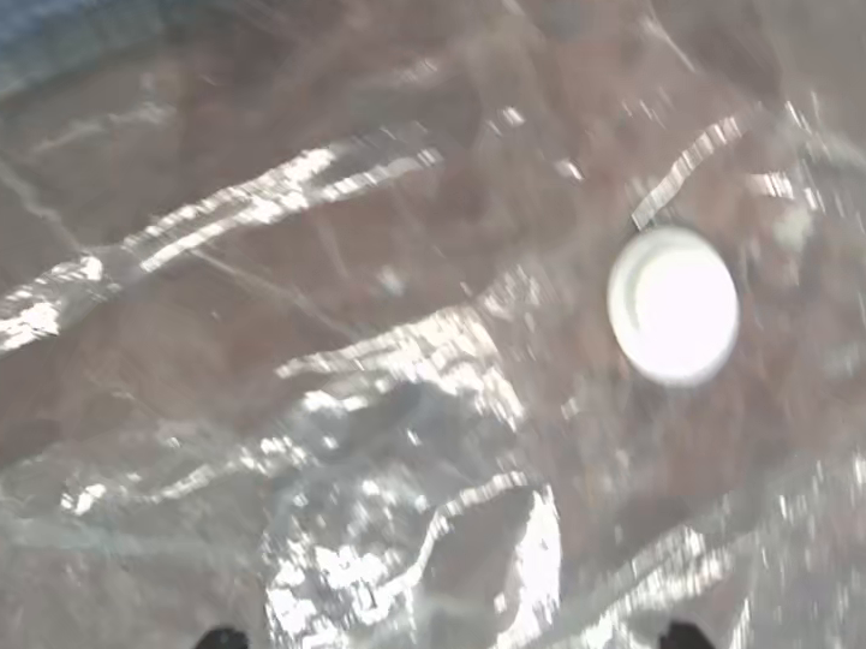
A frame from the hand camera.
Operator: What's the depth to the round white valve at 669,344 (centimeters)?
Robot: ~31 centimetres
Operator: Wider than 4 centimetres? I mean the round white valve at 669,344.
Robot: Yes
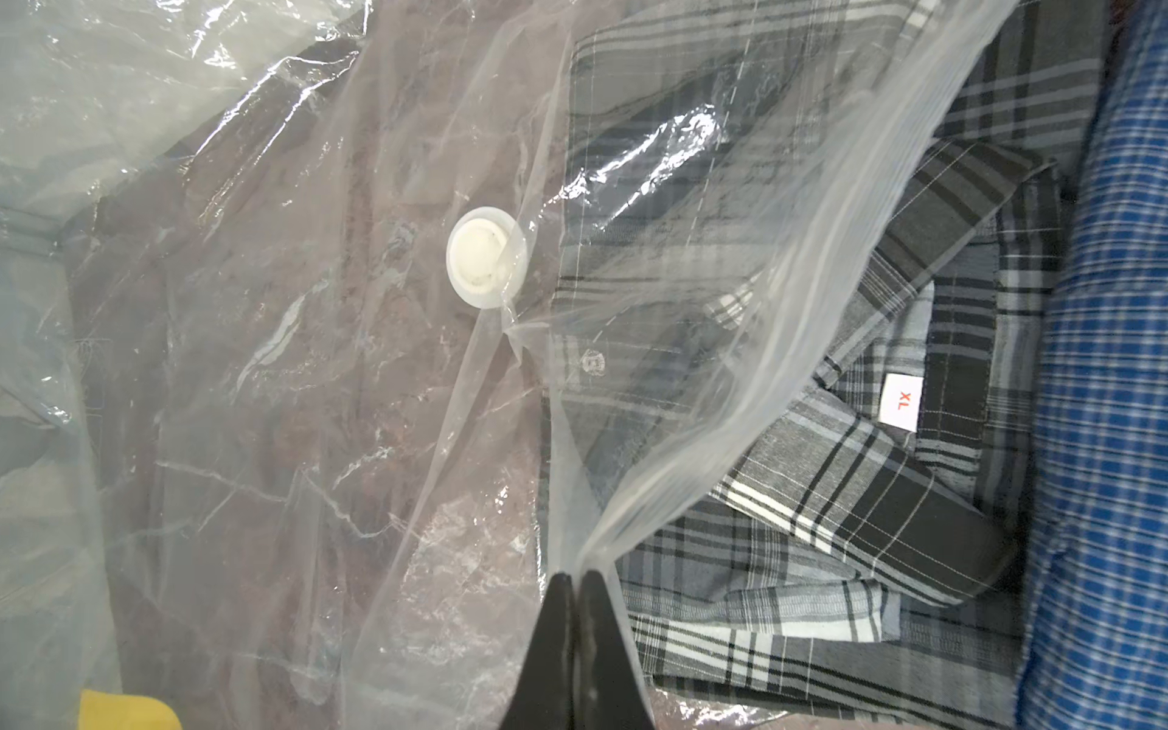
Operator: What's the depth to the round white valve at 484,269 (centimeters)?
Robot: ~24 centimetres
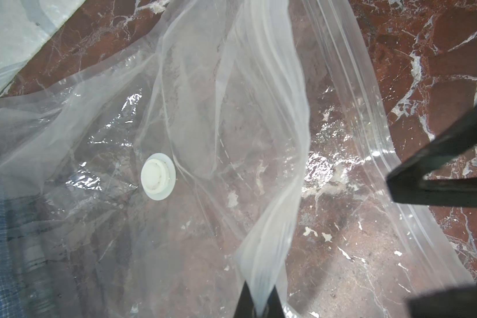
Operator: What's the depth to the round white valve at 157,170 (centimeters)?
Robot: ~25 centimetres
